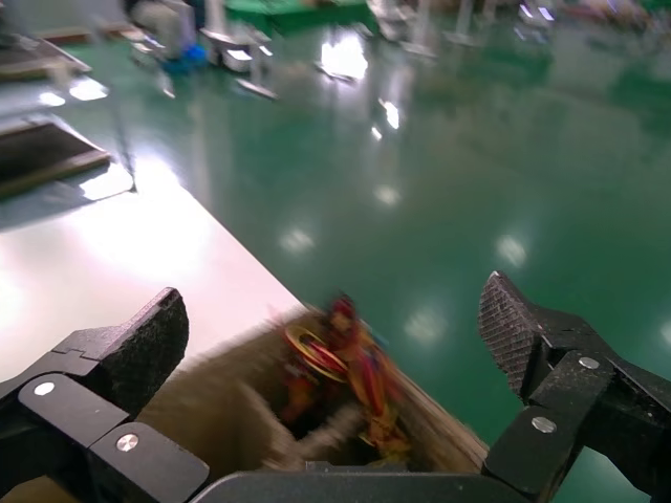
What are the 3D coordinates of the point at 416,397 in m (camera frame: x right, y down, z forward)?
(0.059, 0.107, 0.339)

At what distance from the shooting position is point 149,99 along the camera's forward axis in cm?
358.8

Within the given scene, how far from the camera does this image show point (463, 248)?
6.611 feet

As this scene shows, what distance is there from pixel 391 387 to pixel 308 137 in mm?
2733

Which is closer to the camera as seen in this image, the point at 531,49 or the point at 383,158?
the point at 383,158

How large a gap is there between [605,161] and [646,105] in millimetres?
1254

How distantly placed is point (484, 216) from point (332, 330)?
6.627 ft

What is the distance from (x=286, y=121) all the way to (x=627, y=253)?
2.16m

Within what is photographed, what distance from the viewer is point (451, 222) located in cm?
218.8

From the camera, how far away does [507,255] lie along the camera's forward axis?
1985 mm

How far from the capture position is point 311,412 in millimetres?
401

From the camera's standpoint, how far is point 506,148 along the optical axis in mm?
2853

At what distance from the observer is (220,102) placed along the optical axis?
11.490 ft

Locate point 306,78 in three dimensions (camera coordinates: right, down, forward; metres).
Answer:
(-0.257, -1.502, 3.961)

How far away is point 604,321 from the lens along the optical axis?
1.68m

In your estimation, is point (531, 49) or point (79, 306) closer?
point (79, 306)

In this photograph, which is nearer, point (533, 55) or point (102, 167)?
point (102, 167)

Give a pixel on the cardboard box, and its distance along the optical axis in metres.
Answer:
(315, 409), 0.400 metres
